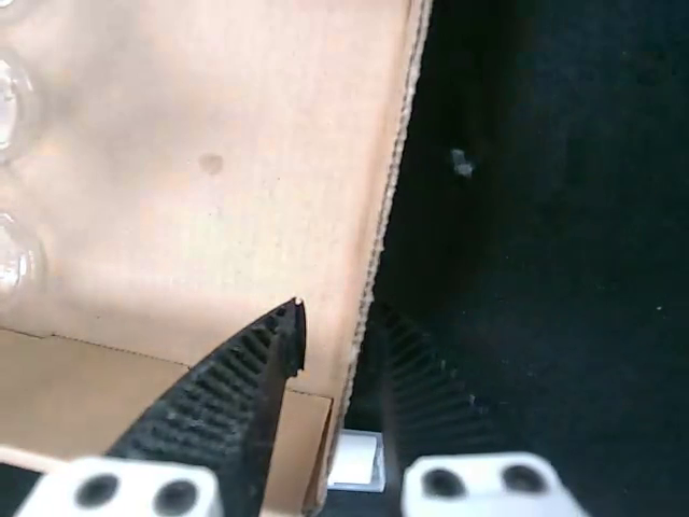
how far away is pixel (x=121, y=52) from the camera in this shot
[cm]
15.1 centimetres

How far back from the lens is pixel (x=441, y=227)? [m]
0.151 metres

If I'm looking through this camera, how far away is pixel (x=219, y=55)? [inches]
5.8 inches

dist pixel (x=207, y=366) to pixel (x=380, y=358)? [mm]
39 millimetres

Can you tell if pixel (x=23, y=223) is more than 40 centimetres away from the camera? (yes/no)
No

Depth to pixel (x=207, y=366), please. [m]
0.106 metres

